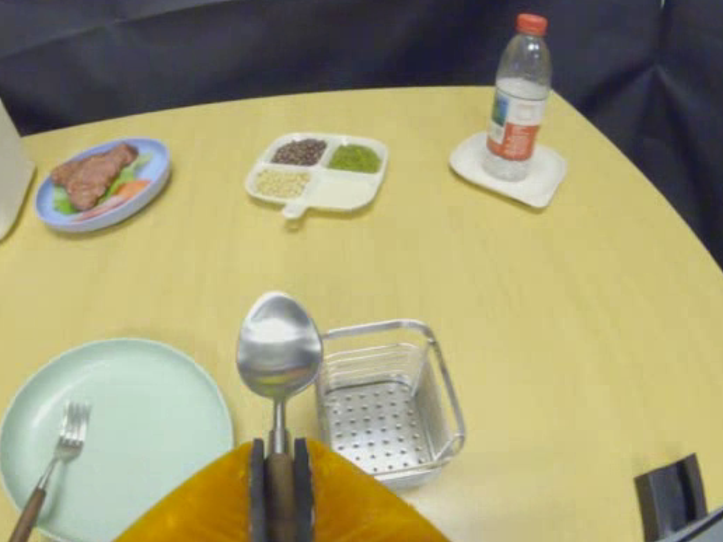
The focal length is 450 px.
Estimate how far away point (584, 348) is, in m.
0.313
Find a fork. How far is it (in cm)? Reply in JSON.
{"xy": [76, 419], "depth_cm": 31.3}
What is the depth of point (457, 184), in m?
0.503
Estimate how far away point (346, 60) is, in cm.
82.3
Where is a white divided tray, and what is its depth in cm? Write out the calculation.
Position in the image: (336, 192)
Opposite edges: (247, 175), (383, 175)
Span in pixels = 383 - 247 = 136 px
Real span ≈ 16.3 cm
Distance from the camera = focal length · real span / span in pixels = 450 · 16.3 / 136 = 53.9 cm
